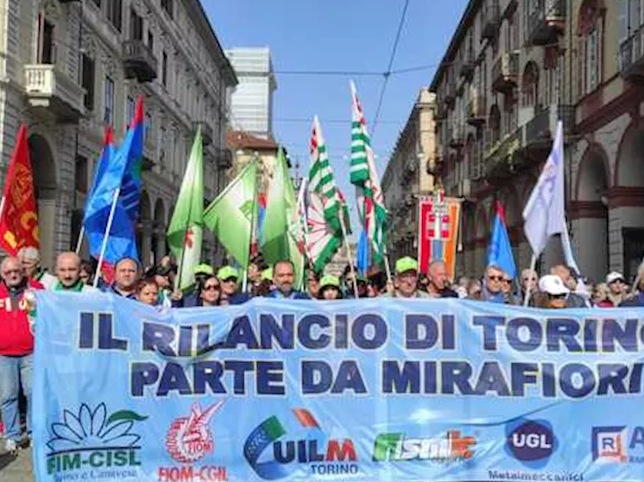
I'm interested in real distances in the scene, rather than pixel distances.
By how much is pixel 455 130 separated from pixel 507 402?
47.6 metres

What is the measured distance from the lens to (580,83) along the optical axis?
25213 mm

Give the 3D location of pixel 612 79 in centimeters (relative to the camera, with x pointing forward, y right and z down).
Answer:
(2198, 849, -471)

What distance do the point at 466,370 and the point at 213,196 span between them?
56.1 meters

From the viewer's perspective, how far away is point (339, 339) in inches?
232

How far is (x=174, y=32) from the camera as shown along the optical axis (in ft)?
154

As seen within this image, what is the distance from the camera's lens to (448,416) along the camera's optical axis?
5.75 meters

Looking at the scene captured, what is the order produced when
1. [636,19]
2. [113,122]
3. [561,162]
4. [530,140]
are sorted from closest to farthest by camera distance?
1. [561,162]
2. [636,19]
3. [530,140]
4. [113,122]

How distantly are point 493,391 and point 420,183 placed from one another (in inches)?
2463

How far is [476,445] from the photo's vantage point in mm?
5718

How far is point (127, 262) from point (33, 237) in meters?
2.55

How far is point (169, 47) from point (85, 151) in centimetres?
1744

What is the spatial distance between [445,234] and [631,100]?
20.7 ft

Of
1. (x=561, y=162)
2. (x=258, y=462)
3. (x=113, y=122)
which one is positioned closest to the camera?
(x=258, y=462)

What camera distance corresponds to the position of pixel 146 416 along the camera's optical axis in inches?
225

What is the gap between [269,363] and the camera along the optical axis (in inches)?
230

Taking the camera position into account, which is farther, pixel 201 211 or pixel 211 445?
pixel 201 211

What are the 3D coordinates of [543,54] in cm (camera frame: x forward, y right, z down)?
(2949, 866, -728)

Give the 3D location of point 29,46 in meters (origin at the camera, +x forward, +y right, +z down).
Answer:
(25.27, -9.68, -6.44)

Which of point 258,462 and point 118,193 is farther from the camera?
point 118,193

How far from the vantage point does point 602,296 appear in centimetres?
1047

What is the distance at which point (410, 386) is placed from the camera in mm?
5817

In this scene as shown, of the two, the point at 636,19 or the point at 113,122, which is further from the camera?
the point at 113,122
